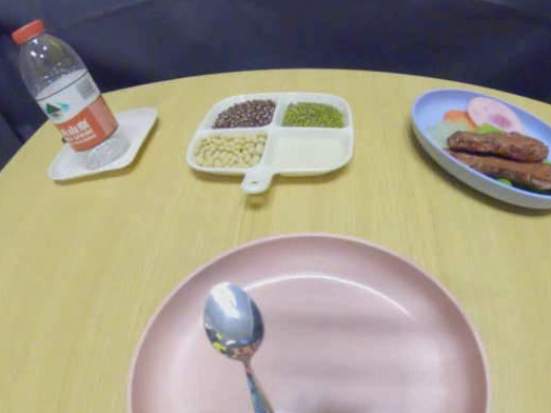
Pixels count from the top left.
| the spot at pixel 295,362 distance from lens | 183 mm. |
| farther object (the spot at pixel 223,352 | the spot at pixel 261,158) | The spot at pixel 261,158. |
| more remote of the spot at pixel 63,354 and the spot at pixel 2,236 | The spot at pixel 2,236. |
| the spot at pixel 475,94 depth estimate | 371 mm. |
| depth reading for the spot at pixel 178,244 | 271 mm. |
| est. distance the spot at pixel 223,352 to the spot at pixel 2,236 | 338 mm. |
